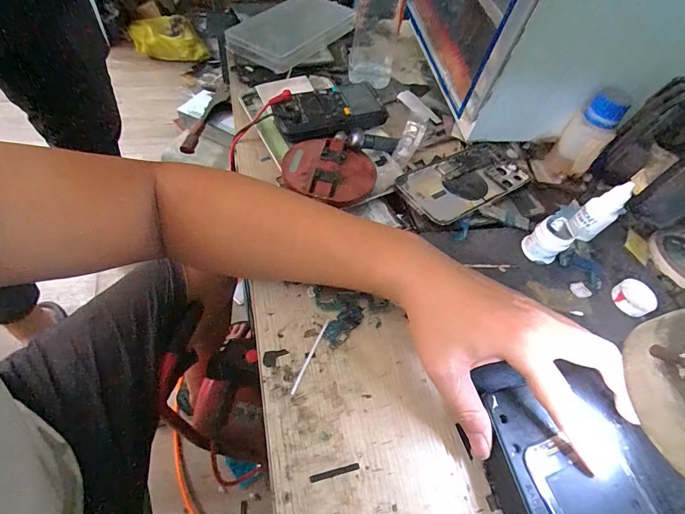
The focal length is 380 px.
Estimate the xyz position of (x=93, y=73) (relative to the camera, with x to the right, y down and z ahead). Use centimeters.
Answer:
(-51.4, -37.8, 79.3)

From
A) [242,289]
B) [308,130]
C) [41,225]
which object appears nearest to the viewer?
[41,225]

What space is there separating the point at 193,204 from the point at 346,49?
1.223 ft

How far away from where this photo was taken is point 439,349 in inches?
10.91

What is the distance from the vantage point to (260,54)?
499mm

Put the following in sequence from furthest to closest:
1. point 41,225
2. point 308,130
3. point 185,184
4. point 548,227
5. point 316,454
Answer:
point 308,130, point 548,227, point 185,184, point 316,454, point 41,225

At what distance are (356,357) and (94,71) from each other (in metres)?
0.833

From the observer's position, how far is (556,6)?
347 mm

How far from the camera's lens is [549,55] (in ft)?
1.279

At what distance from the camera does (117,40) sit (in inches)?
64.57

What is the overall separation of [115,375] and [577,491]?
53.5 centimetres

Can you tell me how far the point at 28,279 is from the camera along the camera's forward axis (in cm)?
26.9

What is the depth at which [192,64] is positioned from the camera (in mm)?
1539

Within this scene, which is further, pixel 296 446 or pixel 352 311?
pixel 352 311

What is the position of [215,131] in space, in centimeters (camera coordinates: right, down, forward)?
(-31.7, -31.3, 96.0)

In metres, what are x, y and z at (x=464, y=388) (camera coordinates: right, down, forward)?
(0.087, 0.094, 0.274)

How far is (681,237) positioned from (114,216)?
59.1 cm

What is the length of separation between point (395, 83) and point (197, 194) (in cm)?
34.0

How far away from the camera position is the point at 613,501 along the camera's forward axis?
259 millimetres

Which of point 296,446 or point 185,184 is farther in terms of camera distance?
point 185,184

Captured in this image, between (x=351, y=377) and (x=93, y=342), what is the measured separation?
1.290 ft

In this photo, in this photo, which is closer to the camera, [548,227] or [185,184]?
[185,184]

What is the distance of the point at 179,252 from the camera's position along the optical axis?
311 millimetres
